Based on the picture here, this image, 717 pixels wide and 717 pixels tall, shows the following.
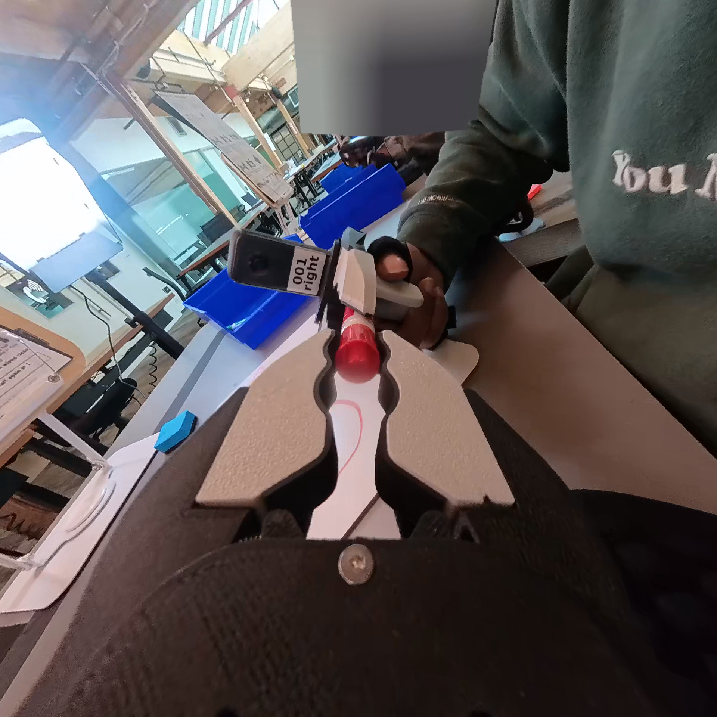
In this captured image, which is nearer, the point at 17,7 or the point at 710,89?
the point at 710,89

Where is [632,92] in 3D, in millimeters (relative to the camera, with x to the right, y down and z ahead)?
(130, -126, 143)

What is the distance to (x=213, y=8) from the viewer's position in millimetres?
4623

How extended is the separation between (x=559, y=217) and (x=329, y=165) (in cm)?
195.8

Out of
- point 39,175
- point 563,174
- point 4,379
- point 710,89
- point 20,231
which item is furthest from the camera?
point 563,174

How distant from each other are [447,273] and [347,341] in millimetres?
216

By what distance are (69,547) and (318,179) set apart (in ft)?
9.62

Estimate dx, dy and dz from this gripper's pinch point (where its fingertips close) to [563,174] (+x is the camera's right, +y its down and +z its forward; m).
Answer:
(1.303, -1.159, 1.766)

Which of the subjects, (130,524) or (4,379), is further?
(4,379)

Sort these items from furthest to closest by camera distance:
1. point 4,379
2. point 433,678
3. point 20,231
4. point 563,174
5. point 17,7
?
1. point 17,7
2. point 563,174
3. point 20,231
4. point 4,379
5. point 433,678

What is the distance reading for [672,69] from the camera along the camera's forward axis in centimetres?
12.3

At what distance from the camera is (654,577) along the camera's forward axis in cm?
11.2

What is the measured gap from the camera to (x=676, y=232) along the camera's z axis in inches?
5.64

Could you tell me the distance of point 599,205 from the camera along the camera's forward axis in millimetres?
184

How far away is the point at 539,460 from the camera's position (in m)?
0.07

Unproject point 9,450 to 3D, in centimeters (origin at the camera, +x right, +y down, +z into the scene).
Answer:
(-140.7, 37.3, 121.4)

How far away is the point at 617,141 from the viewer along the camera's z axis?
0.520 ft

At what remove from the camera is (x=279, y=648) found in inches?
1.62

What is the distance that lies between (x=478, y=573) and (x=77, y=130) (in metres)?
6.76

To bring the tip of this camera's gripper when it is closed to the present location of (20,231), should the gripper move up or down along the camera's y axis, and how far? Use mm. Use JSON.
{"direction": "up", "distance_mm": 247}

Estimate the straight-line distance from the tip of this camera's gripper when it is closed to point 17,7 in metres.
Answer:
5.68

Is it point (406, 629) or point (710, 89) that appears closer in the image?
point (406, 629)

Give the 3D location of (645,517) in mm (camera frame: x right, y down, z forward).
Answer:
(119, 66, 125)

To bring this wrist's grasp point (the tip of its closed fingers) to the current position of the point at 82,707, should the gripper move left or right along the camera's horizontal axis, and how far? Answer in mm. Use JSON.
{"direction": "left", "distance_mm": 33}

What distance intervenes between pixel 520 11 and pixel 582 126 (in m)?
0.11

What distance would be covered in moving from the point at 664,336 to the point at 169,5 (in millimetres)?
5928

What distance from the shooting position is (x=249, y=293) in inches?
30.26
